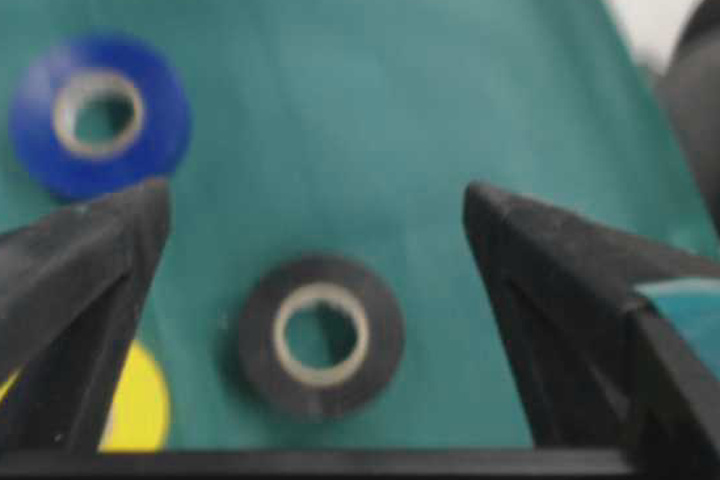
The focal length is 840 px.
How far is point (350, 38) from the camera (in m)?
0.396
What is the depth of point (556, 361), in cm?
13.2
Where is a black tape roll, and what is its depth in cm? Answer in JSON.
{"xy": [312, 394], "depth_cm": 32.9}
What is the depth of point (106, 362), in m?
0.133
